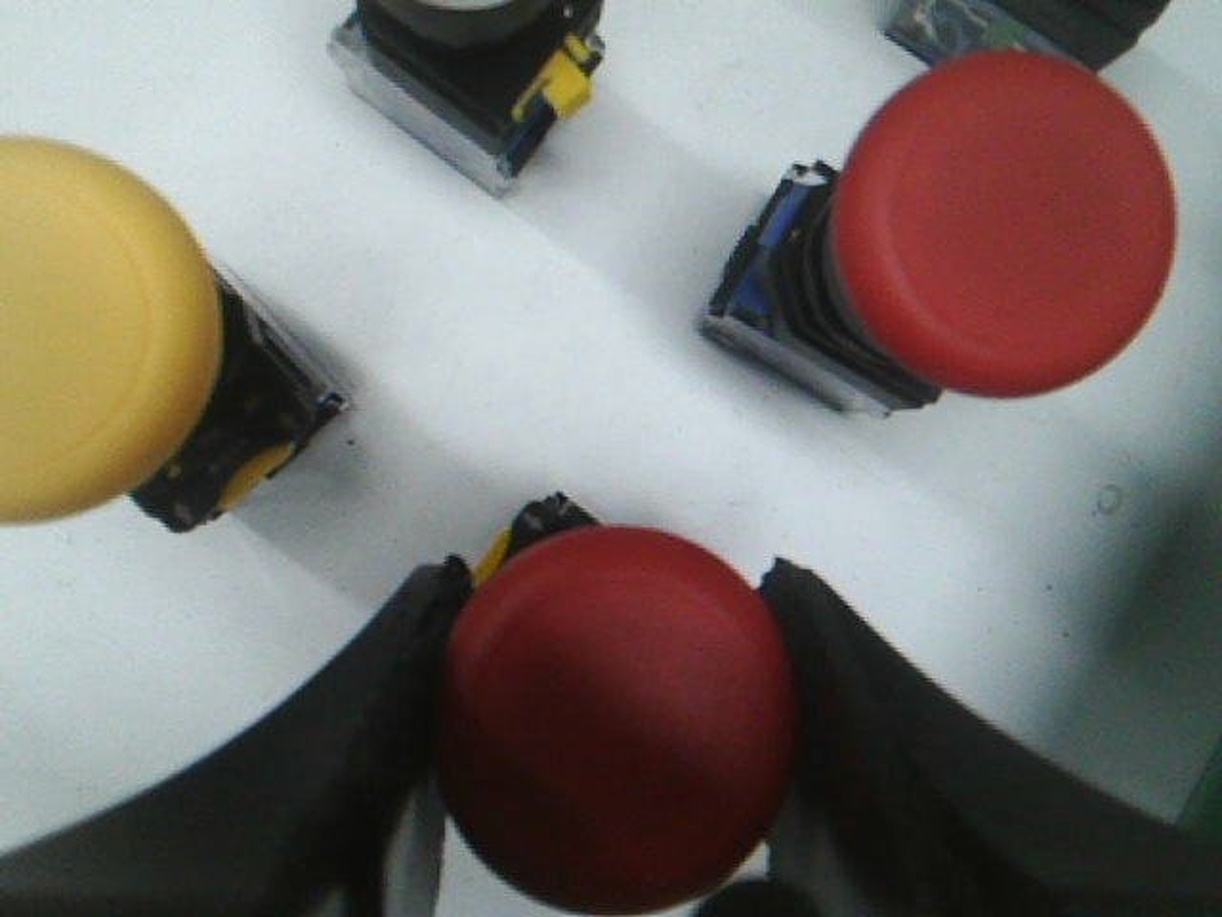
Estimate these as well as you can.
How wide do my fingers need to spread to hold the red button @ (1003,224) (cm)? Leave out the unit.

3.8

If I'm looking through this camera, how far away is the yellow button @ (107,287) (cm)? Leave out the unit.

9.1

